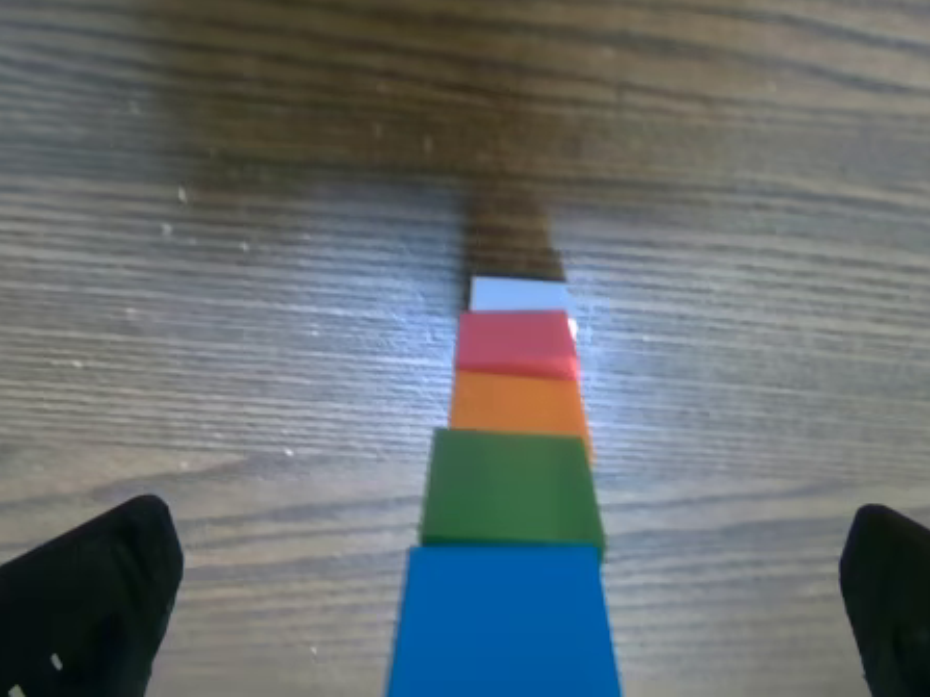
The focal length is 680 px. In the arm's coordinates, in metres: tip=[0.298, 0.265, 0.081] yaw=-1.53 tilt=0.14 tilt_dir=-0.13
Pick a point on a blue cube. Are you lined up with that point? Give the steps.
Blue cube: pixel (508, 618)
Spot straight below the gripper: (508, 538)
Error right in the picture ≈ 0.000 m
Error up in the picture ≈ 0.004 m
Picture right, in the arm's axes = (cos(yaw), sin(yaw)) = (cos(-1.53), sin(-1.53)) = (0.041, -0.999)
Picture up, in the arm's axes = (-sin(yaw), cos(yaw)) = (0.999, 0.041)
Move = error right * picture right + error up * picture up = 0.000 * (0.041, -0.999) + 0.004 * (0.999, 0.041) = (0.004, 0.000) m
Goal = tip + move = (0.298, 0.265) + (0.004, 0.000) = (0.302, 0.265) m
Distance to move = sqrt(0.004^2 + 0.000^2) = 0.004 m
Lined up (within 0.02 m)? 0.004 < 0.02, so yes
